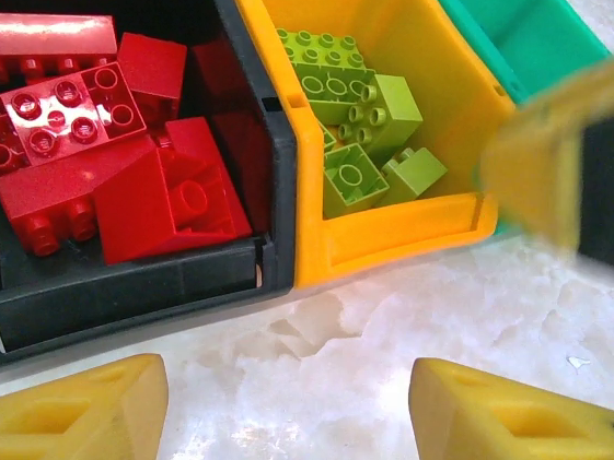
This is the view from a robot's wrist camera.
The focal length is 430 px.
Nearer to camera: the green plastic bin @ 511,21, or the surface at 378,341? Answer in a sentence.
From the camera's viewpoint, the closer of the green plastic bin @ 511,21 and the surface at 378,341 is the surface at 378,341.
Tell me the distance from the viewpoint to the surface at 452,45. Measure in cm. Answer in a sentence.
Measured from the camera, the surface at 452,45 is 22.5 cm away.
Which is closer: the surface at 504,363, the surface at 15,154? Answer in a sentence.
Out of the surface at 504,363 and the surface at 15,154, closest to the camera is the surface at 15,154.
Work out how far the surface at 400,299 is from the camera's viewpoint. Measure in cm. Answer in a sentence.
The distance from the camera to the surface at 400,299 is 23.3 cm.
How far does the surface at 46,290 lie from the point of view of this shot, in cm? Answer in a sentence.
The surface at 46,290 is at a depth of 13.4 cm.
Tell me the distance from the viewpoint to the surface at 216,271. Measure in cm. Answer in a sentence.
From where the picture was taken, the surface at 216,271 is about 16.2 cm away.
